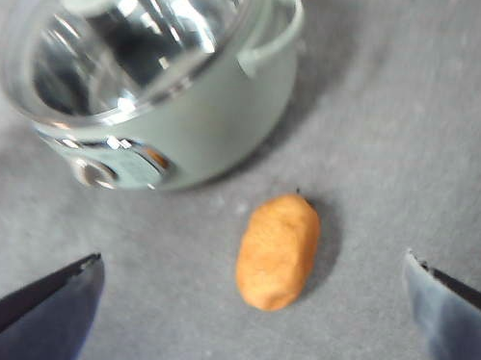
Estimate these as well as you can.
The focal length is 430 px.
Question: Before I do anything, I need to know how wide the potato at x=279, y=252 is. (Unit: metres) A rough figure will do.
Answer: roughly 0.06 metres

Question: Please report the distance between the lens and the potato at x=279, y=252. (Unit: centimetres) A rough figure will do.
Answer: Roughly 32 centimetres from the viewpoint.

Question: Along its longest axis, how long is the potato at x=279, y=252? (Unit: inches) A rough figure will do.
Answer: About 4 inches.

